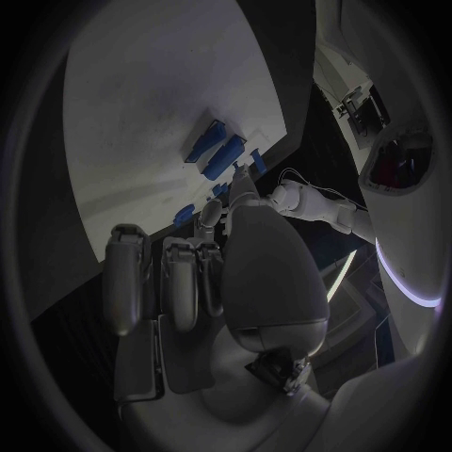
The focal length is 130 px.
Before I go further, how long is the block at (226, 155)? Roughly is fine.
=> 66 mm
